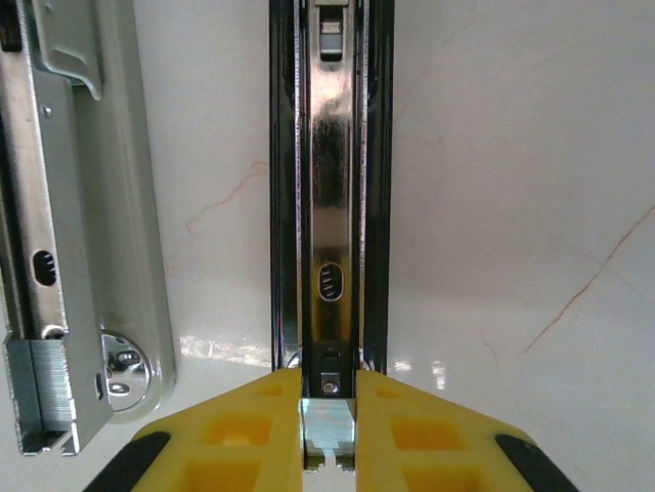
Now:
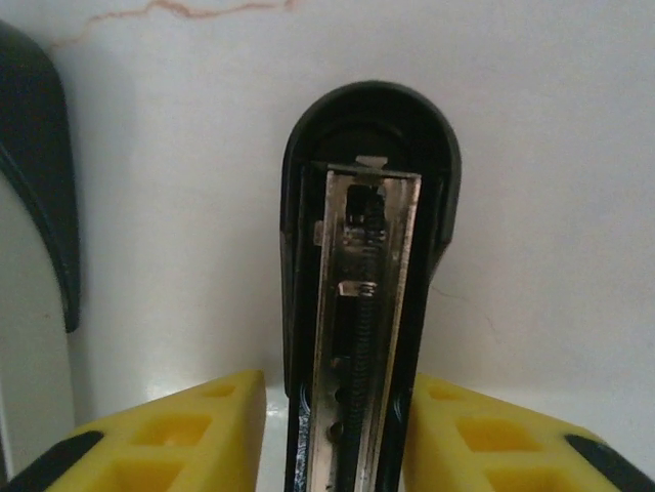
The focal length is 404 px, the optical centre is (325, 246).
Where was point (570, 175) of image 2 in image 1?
out of view
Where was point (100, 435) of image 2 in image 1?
on the gripper
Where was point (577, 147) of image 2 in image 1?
out of view
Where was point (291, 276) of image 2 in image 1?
moved
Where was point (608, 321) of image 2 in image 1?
out of view
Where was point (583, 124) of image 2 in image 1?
out of view
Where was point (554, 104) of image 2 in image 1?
out of view
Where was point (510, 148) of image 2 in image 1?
out of view
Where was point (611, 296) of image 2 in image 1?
out of view
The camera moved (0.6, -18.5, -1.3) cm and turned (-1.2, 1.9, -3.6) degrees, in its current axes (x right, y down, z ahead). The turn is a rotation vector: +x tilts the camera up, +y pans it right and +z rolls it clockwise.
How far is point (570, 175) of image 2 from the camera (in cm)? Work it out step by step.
Same point in image 1: out of view, so can't triangulate
Depth ~ 8.4 cm
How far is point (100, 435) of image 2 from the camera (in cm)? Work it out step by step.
Same point in image 1: it moves with the camera, so can't triangulate
Depth ~ 6.3 cm
